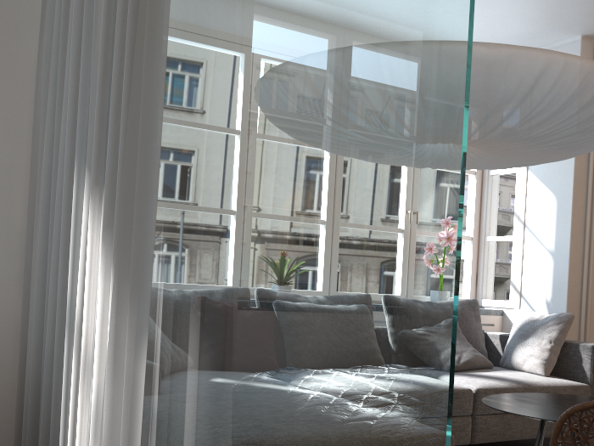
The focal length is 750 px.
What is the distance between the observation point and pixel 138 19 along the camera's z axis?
6.54 ft

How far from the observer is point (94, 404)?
2.12 meters

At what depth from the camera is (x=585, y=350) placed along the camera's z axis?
4.50 meters

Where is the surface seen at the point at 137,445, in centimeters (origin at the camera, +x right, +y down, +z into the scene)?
(-40, 56, 188)

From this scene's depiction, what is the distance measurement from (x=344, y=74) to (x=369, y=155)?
180 millimetres

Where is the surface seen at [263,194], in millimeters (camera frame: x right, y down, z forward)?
(-68, -58, 1568)

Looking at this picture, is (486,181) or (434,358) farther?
(486,181)

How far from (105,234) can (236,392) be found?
0.76m

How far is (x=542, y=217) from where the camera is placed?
17.9 feet

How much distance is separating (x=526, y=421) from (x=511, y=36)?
9.20 ft

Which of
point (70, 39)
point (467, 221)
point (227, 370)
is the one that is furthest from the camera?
point (467, 221)

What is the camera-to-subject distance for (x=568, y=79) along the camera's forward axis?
7.41 feet

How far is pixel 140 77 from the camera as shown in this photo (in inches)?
77.8

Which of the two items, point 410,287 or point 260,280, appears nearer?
point 410,287

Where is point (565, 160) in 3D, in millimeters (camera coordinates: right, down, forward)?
(1925, -446, 5313)

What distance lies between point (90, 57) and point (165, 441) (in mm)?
1300

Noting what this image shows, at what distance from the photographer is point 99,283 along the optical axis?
2.16m

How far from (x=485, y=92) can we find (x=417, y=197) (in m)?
1.29

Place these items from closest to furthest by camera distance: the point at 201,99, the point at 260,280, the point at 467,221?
the point at 260,280 < the point at 201,99 < the point at 467,221

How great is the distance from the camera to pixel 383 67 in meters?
1.22

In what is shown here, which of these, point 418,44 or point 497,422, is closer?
point 418,44

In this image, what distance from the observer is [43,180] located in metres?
3.03

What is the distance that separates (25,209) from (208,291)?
2.00m
